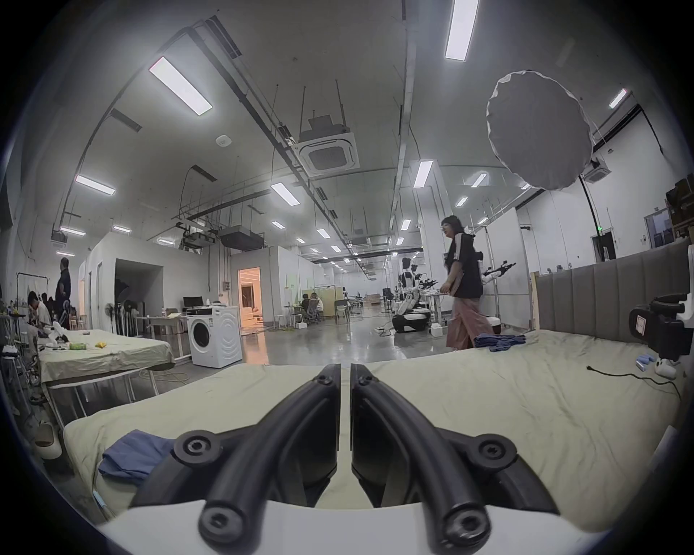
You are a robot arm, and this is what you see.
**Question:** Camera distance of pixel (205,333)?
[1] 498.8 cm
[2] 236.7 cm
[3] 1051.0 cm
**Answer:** [2]

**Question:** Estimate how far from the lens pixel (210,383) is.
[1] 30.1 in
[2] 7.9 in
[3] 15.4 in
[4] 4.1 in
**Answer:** [1]

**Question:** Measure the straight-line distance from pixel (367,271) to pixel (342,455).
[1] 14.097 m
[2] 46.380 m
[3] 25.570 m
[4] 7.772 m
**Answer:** [4]

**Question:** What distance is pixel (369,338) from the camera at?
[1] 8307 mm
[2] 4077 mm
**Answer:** [2]

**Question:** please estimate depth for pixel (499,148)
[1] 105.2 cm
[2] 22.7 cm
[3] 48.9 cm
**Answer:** [1]

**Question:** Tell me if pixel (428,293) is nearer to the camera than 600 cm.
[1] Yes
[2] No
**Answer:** [1]

